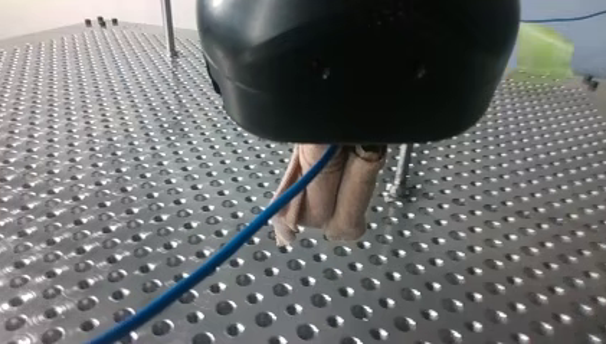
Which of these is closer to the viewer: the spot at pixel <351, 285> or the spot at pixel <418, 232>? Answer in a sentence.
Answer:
Checking the spot at pixel <351, 285> against the spot at pixel <418, 232>, the one with less depth is the spot at pixel <351, 285>.
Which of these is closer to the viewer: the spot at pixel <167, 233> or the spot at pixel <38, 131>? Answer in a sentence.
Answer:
Checking the spot at pixel <167, 233> against the spot at pixel <38, 131>, the one with less depth is the spot at pixel <167, 233>.
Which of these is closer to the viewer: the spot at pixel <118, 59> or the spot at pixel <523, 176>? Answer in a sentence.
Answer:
Checking the spot at pixel <118, 59> against the spot at pixel <523, 176>, the one with less depth is the spot at pixel <523, 176>.
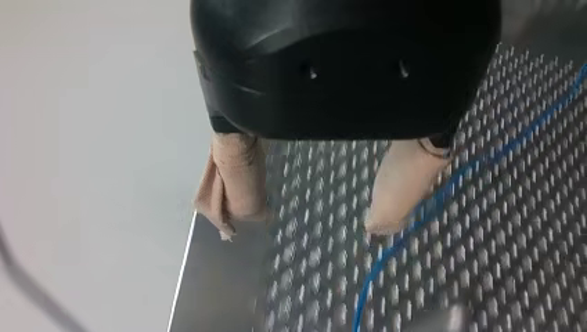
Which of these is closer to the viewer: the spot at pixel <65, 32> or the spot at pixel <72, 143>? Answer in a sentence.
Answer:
Checking the spot at pixel <65, 32> against the spot at pixel <72, 143>, the one with less depth is the spot at pixel <72, 143>.
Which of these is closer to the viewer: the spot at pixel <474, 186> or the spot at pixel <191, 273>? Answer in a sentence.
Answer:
Checking the spot at pixel <474, 186> against the spot at pixel <191, 273>, the one with less depth is the spot at pixel <191, 273>.
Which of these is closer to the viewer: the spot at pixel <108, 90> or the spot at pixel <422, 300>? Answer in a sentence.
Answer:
Checking the spot at pixel <108, 90> against the spot at pixel <422, 300>, the one with less depth is the spot at pixel <422, 300>.
